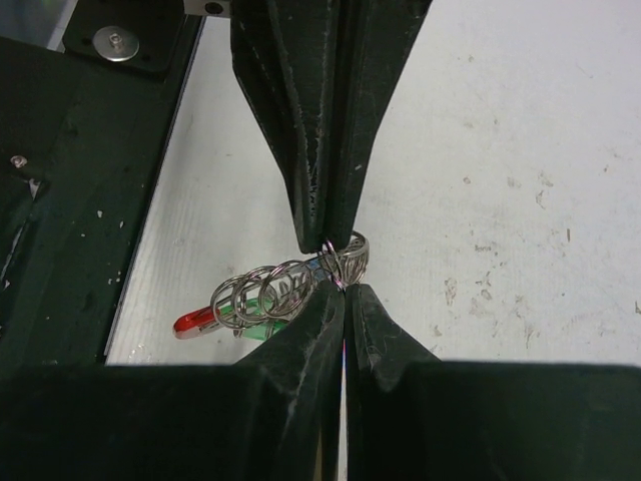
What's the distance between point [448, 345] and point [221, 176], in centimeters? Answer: 21 centimeters.
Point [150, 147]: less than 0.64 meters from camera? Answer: Yes.
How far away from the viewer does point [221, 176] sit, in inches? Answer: 13 inches.
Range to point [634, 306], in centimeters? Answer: 37 centimeters.
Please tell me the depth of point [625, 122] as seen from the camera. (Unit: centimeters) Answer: 45 centimeters.
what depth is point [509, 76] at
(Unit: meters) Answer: 0.42 meters.
